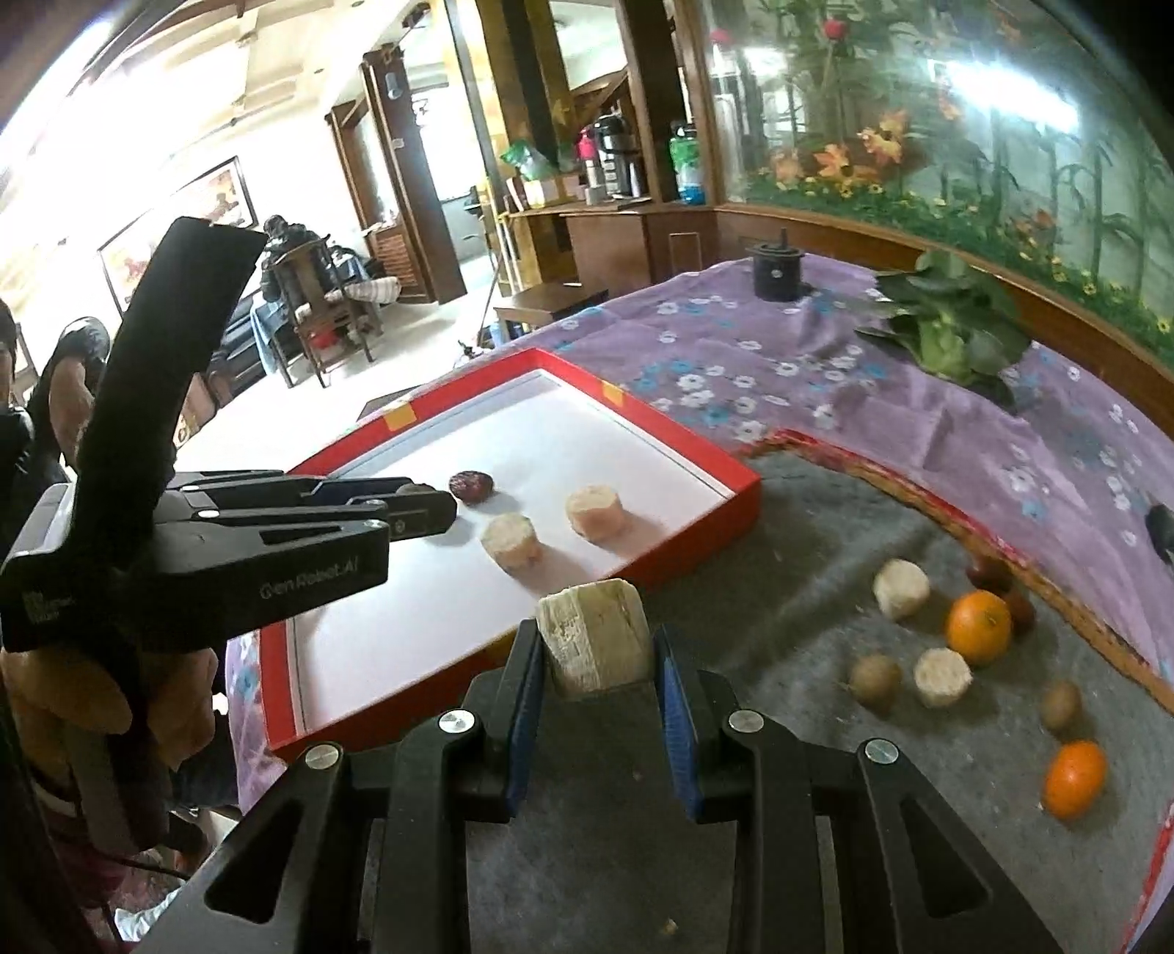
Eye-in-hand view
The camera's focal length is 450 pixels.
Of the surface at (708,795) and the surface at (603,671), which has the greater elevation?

the surface at (708,795)

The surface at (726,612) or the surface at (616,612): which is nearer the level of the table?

the surface at (726,612)

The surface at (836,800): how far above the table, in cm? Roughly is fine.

9 centimetres

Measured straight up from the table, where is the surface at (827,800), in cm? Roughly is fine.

9 centimetres

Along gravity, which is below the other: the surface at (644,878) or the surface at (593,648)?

the surface at (644,878)

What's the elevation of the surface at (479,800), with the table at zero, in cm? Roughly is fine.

10 centimetres

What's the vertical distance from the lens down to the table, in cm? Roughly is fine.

18 centimetres

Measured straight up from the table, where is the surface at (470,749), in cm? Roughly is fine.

10 centimetres

